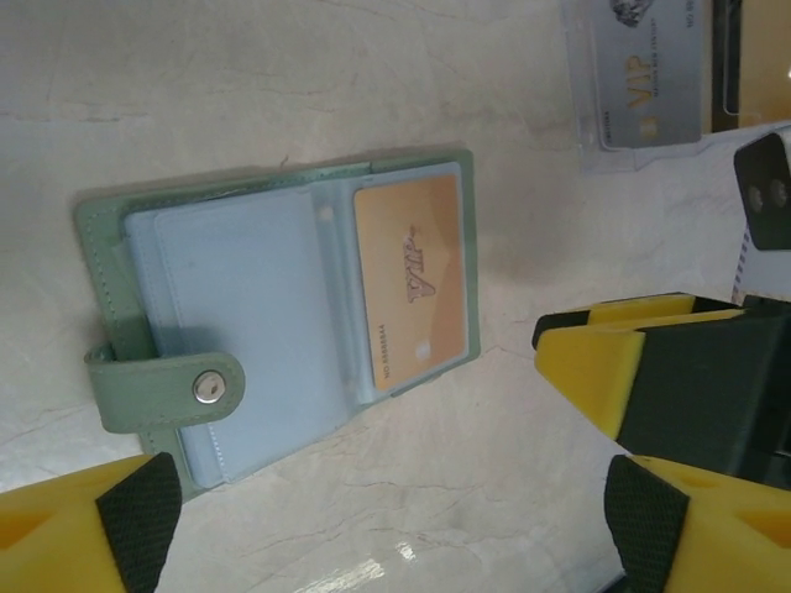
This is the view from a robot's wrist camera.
If a scanner moves across this frame right to left, which of the silver card seen at (647, 40) or the gold card seen at (408, 221) gets scanned earlier?
Answer: the silver card
If the gold card seen at (408, 221) and the silver card seen at (647, 40) were packed in a box in reverse order from how the photo shows them, which side would the silver card seen at (647, 40) be on, left or right?
Answer: left
If this photo were flipped upside down, would the gold card seen at (408, 221) appear above the silver card seen at (647, 40)?
Answer: yes
